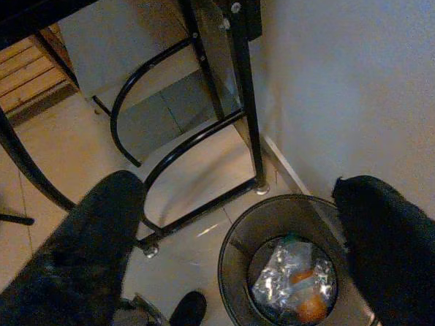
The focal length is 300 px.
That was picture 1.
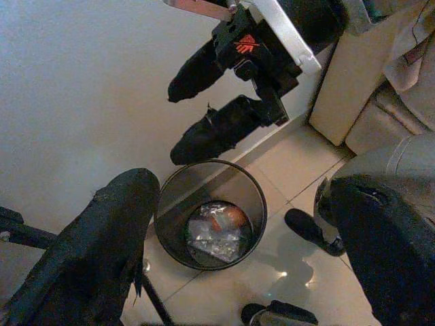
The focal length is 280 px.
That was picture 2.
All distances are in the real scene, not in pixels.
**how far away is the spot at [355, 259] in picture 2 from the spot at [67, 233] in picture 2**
Approximately 81 millimeters

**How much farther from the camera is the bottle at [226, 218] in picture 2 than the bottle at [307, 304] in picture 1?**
209 millimeters

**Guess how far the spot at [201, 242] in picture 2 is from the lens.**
Approximately 804 millimeters

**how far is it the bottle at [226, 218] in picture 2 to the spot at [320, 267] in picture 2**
Approximately 295 millimeters

